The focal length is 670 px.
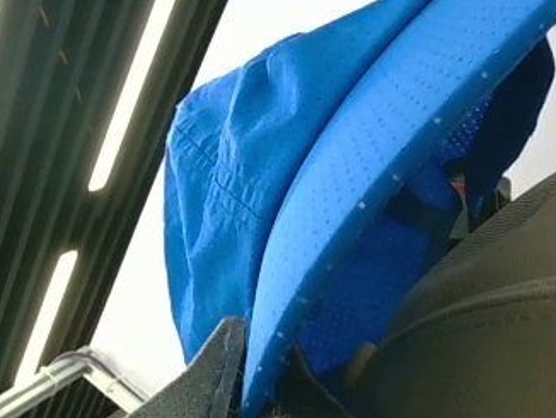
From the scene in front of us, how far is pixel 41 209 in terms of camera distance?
2920 millimetres

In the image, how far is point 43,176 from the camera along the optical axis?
2.80 m

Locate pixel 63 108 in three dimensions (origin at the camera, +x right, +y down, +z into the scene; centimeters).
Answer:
(-85.2, -39.7, 267.6)

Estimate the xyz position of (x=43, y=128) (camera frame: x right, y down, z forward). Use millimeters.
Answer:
(-917, -310, 2625)

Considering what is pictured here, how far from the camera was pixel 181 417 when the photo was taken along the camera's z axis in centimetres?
8.9

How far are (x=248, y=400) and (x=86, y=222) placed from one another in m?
3.32

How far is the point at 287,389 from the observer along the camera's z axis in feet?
0.33

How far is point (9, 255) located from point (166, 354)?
82.52 inches

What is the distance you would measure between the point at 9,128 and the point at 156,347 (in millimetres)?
1711

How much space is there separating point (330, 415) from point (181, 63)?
3255 millimetres

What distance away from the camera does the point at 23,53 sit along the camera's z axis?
91.77 inches

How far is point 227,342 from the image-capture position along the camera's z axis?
0.416ft

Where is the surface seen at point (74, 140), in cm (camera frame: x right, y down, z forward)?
(-86.5, -28.6, 284.6)

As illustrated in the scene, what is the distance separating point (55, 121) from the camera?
2.68 m

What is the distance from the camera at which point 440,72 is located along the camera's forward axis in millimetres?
113

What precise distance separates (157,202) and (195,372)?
0.88 meters

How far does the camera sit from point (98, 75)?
275.6cm
